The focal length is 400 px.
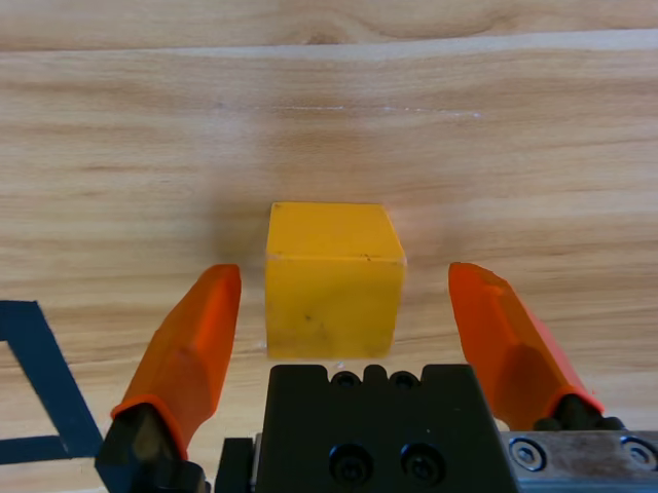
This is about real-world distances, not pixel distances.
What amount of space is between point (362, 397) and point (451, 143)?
9.8cm

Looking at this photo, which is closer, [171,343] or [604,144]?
[171,343]

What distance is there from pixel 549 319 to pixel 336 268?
0.408 ft

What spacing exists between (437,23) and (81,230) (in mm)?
138

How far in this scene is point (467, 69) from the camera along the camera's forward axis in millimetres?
127

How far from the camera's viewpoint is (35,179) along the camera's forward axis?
0.439 ft

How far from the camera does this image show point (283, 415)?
2.84 inches

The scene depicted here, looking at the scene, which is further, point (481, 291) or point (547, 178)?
point (547, 178)

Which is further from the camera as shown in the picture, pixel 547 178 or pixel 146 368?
pixel 547 178

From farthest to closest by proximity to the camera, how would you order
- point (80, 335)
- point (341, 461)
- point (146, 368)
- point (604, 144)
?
1. point (80, 335)
2. point (604, 144)
3. point (146, 368)
4. point (341, 461)

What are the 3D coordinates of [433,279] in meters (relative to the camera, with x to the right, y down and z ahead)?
(0.043, 0.010, 0.167)

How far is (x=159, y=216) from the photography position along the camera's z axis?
144 mm

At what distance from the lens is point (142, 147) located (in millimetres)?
131

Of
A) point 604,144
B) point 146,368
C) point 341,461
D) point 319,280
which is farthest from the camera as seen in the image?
point 604,144

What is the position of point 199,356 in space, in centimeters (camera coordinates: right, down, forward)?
(-3.3, 2.6, 10.2)

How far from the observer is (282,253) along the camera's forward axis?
0.372 feet

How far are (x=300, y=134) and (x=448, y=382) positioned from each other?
0.091 m

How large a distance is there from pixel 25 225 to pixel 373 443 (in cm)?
14.4

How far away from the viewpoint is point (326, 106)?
12.9cm

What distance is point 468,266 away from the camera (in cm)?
14.0

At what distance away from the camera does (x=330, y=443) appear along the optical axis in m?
0.067

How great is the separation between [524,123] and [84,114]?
0.144m

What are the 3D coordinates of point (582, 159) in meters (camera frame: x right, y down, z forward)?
(0.092, -0.035, 0.145)
